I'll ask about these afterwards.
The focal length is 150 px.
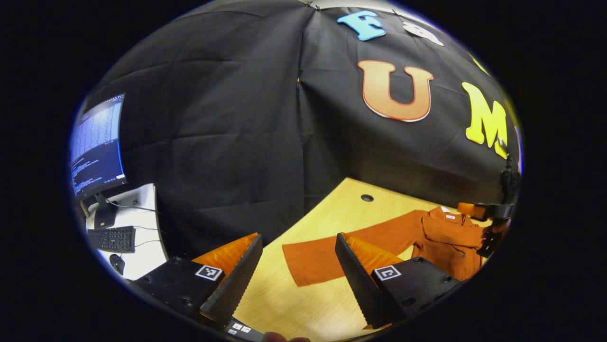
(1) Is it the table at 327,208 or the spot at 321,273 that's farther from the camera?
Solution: the table at 327,208
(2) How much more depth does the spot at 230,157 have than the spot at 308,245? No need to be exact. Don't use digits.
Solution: two hundred thirty-five millimetres
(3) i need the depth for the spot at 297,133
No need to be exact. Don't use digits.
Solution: six hundred seventy-seven millimetres
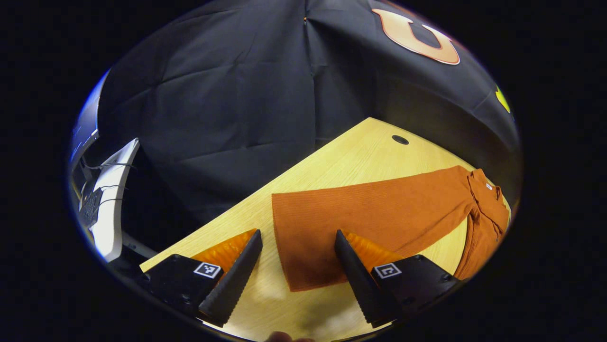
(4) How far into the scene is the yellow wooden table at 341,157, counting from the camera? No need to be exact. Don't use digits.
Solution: two hundred eighty-one millimetres
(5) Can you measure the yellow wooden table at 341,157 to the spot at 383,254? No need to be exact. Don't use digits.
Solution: two hundred twenty-one millimetres
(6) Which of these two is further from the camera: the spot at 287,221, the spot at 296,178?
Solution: the spot at 296,178
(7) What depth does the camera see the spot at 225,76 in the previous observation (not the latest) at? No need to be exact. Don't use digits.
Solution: four hundred thirty-one millimetres
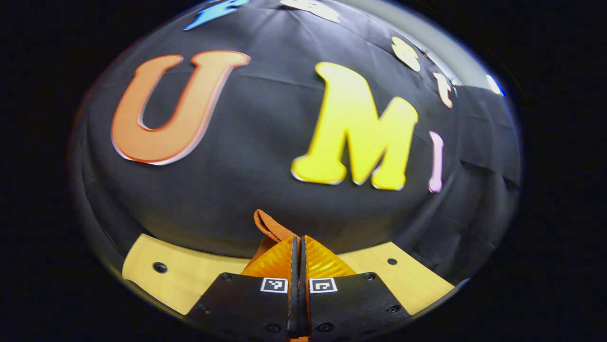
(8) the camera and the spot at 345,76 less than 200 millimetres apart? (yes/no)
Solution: no
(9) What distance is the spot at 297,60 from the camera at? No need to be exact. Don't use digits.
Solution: two hundred sixty-two millimetres
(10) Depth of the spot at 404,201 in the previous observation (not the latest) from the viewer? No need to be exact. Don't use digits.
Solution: one hundred eighty-six millimetres
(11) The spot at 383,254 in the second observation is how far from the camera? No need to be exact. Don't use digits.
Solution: eighty-eight millimetres
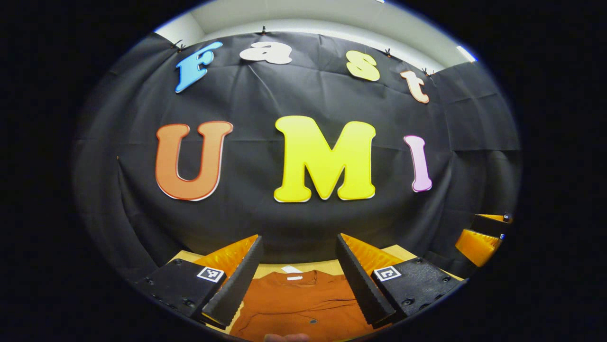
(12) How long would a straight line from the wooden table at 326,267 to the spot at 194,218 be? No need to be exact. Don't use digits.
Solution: five hundred ninety-two millimetres
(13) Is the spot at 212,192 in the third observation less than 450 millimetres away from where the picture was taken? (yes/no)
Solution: yes
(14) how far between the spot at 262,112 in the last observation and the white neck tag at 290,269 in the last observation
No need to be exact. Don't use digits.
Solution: seven hundred twenty-two millimetres
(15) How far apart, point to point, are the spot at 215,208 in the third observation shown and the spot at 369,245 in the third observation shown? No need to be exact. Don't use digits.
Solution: six hundred thirty-nine millimetres
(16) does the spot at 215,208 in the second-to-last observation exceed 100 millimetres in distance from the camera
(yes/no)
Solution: yes
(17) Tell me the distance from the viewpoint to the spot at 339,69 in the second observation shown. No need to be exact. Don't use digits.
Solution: four hundred seventeen millimetres
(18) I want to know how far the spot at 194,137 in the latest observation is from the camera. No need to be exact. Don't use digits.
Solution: four hundred thirty-six millimetres
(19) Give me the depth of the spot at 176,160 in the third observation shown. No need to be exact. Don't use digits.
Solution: two hundred forty-three millimetres
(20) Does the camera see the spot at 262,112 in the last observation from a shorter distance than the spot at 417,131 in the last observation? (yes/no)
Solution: yes
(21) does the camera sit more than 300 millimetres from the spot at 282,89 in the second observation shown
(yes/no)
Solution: yes
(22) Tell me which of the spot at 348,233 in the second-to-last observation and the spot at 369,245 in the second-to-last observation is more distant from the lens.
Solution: the spot at 369,245 in the second-to-last observation
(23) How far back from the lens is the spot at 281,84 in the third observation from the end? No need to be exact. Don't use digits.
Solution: four hundred thirty-five millimetres
